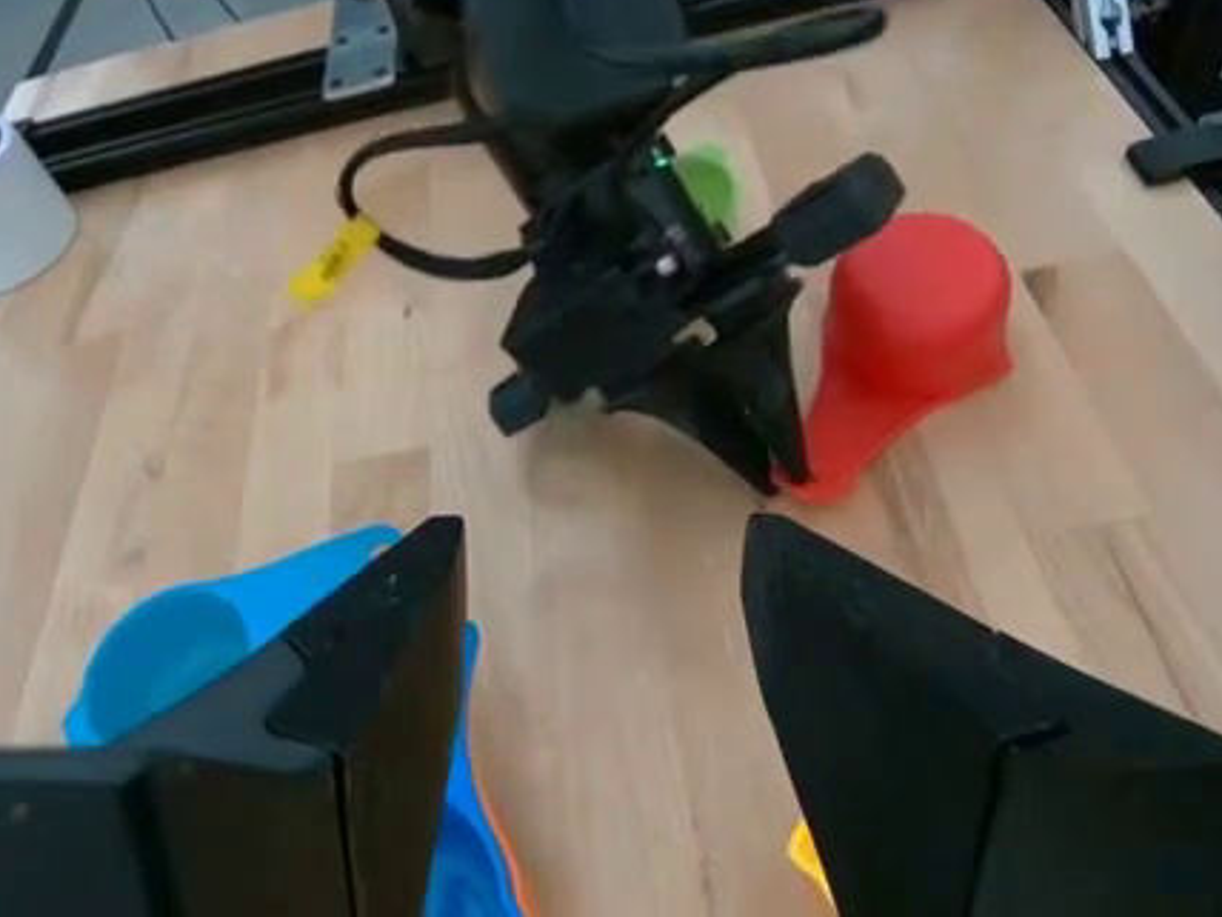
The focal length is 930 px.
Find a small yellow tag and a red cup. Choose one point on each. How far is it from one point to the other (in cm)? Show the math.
Small yellow tag: pixel (318, 278), depth: about 53.9 cm
Red cup: pixel (920, 301), depth: about 37.5 cm
Gap across the image: about 28.3 cm
Depth gap = 53.9 - 37.5 = 16.4 cm
Straight-line distance = sqrt(gap across the image^2 + depth gap^2) = sqrt(28.3^2 + 16.4^2) = 32.7 cm
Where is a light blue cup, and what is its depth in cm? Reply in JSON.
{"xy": [204, 621], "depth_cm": 37.8}
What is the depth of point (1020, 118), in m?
0.488
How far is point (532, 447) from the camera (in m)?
0.429
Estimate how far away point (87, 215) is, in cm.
64.1
